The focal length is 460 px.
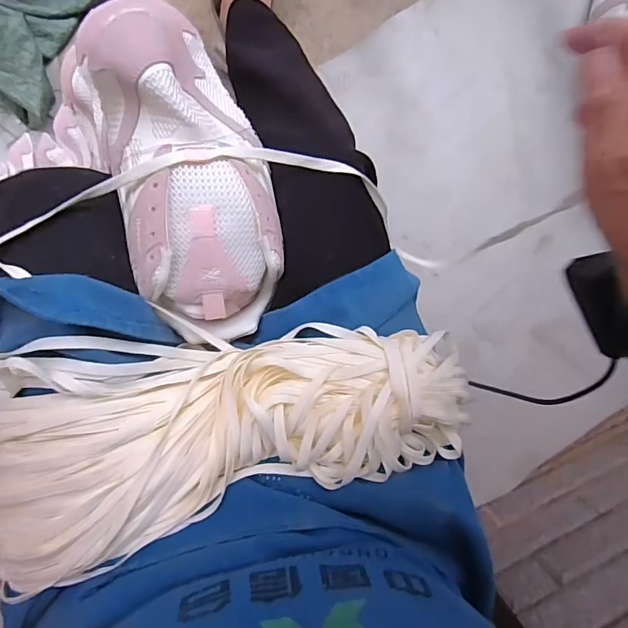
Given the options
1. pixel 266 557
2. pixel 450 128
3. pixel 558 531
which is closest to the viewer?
pixel 266 557

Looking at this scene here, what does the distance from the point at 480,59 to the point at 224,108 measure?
0.565m

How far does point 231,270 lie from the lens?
1.099ft

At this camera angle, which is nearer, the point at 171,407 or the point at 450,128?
the point at 171,407

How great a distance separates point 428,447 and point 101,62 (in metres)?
0.353

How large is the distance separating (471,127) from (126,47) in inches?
24.15

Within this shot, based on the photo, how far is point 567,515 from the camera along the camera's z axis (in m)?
0.688

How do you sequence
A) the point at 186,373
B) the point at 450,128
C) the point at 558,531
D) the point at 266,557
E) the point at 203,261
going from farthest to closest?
the point at 450,128 → the point at 558,531 → the point at 186,373 → the point at 203,261 → the point at 266,557

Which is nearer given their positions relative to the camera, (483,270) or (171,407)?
(171,407)

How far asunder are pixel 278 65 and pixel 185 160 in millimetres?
240

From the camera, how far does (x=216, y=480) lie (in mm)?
335

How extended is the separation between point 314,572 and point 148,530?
0.130m

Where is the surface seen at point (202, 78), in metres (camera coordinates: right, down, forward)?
(-0.085, -0.179, 0.346)

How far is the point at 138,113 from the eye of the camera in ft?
1.026

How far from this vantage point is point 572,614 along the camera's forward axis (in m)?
0.574

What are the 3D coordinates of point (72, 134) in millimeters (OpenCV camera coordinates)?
(-272, -202, 514)

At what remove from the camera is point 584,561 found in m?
0.622

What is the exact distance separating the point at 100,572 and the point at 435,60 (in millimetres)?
788

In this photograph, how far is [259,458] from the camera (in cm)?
34.3

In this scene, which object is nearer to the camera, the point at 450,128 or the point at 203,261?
the point at 203,261

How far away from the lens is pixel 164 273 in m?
0.323

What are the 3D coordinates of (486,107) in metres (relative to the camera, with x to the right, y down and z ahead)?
(0.280, -0.336, 0.740)

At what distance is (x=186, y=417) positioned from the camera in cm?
33.6
